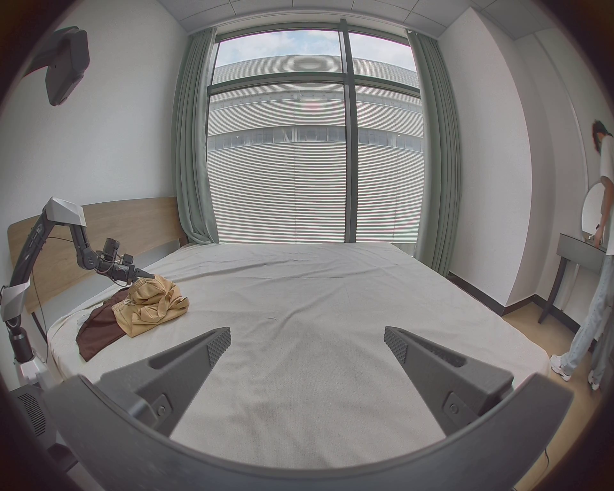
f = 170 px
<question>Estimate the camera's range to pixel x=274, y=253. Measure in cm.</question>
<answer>About 119.9 cm from the camera.</answer>
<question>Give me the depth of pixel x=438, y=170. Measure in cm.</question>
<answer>119.6 cm or so.</answer>
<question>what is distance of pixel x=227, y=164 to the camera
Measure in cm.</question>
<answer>Looks like 137.3 cm.</answer>
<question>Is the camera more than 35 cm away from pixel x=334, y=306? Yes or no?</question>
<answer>Yes.</answer>
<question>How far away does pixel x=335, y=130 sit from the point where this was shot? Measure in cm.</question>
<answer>I'd say 135.0 cm.</answer>
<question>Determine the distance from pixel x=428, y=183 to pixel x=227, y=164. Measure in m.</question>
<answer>1.878 m or so.</answer>
